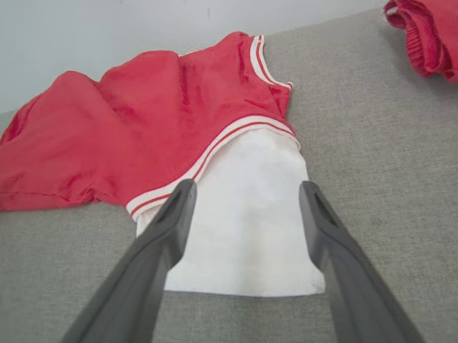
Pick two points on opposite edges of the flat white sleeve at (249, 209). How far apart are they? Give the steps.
Physical span ≈ 10.8 cm
Endpoints: (244, 296), (255, 128)
Span in the image = √((255 - 244)² + (296 - 128)²) = 168 px
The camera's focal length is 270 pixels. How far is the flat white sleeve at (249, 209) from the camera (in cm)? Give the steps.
Depth = focal length × physical span / span in the image = 270 × 10.8 / 168 = 17.4 cm
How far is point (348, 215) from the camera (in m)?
0.171
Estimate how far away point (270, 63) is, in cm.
30.7
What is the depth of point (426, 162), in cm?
17.8
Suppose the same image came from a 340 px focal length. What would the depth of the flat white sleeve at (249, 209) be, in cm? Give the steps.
Depth = focal length × physical span / span in the image = 340 × 10.8 / 168 = 21.9 cm
